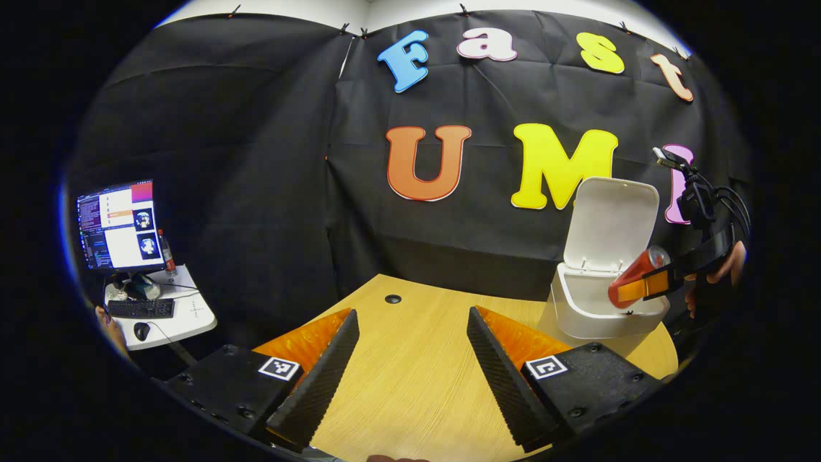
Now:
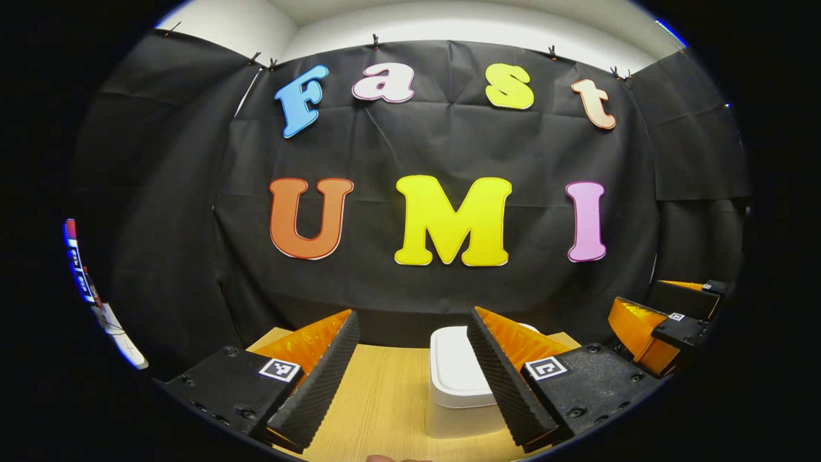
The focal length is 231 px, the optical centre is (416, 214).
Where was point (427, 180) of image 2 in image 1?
[543, 128]
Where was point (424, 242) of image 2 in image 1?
[540, 186]
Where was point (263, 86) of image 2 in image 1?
[361, 51]
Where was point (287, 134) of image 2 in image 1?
[398, 89]
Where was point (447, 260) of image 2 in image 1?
[560, 205]
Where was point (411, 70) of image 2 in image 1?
[508, 34]
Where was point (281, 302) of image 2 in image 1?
[392, 245]
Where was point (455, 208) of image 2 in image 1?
[569, 155]
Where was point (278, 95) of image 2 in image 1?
[381, 57]
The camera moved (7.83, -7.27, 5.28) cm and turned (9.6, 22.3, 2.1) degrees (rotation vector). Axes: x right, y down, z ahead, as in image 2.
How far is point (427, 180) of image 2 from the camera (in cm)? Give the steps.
In image 1: (543, 128)
Lens distortion: too large to triangulate
Estimated depth: about 63.6 cm
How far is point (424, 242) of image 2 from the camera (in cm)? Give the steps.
In image 1: (540, 186)
Lens distortion: too large to triangulate
Estimated depth: about 62.6 cm
